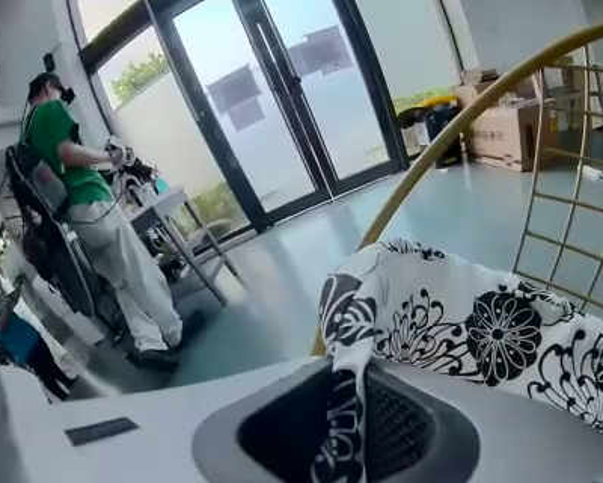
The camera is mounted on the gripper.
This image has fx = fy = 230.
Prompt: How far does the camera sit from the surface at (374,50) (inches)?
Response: About 62.7 in

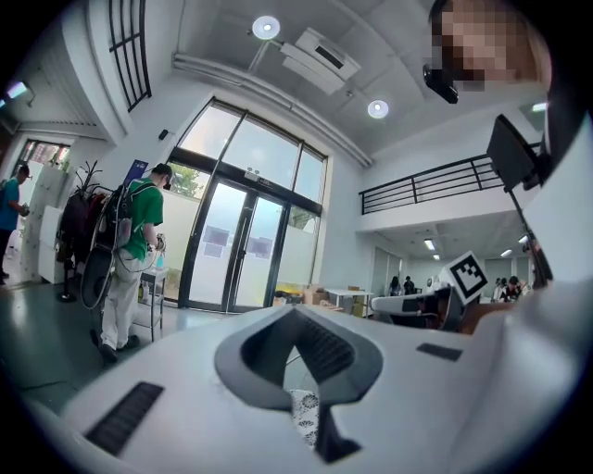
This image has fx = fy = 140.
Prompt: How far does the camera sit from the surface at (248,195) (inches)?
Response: About 101.6 in

